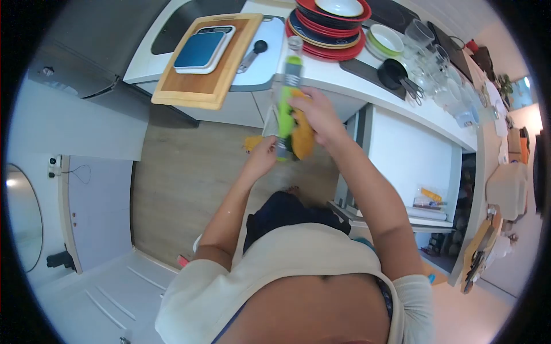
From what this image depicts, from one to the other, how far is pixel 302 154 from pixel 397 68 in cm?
40.8

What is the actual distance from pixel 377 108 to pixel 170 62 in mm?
696

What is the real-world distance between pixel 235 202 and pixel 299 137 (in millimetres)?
188

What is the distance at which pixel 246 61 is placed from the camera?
403mm

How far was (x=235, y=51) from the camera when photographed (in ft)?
1.270

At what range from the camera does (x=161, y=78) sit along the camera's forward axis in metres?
0.408

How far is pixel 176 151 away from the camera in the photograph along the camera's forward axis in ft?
3.960

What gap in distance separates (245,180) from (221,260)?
0.187m

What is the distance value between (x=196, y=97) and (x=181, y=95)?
2.03 inches

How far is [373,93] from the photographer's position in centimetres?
40.7

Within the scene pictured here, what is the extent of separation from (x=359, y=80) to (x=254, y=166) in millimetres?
374

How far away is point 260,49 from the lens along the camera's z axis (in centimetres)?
39.3

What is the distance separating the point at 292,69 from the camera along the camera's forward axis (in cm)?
27.6

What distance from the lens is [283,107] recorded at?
1.042ft

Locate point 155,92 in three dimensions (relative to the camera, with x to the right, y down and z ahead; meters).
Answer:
(-0.373, -0.251, 0.404)

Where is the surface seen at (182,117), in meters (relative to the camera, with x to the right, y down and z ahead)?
(-0.735, -0.442, 1.177)

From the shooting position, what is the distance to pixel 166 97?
1.307 ft

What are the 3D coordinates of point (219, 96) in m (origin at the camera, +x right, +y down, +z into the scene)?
(-0.143, -0.195, 0.393)
